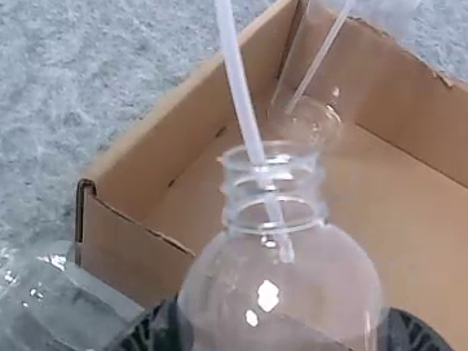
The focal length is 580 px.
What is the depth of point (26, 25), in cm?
28.8
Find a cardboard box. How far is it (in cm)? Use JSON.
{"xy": [458, 192], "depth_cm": 33.2}
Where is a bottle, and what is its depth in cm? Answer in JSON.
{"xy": [282, 311], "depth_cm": 12.1}
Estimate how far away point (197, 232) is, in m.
0.266
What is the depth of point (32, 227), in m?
0.225
